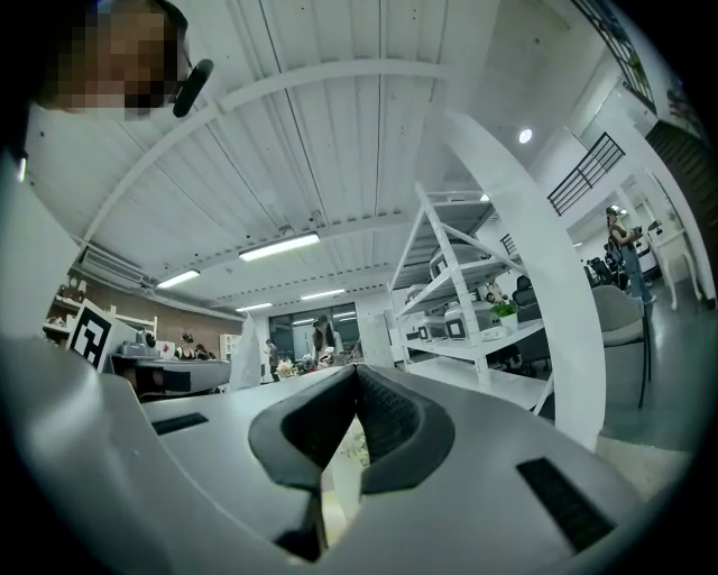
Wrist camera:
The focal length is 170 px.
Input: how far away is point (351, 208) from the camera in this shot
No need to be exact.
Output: 226 cm.
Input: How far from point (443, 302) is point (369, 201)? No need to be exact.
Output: 165 cm.
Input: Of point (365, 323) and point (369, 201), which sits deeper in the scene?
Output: Point (365, 323).
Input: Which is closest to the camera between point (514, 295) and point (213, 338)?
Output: Point (514, 295).
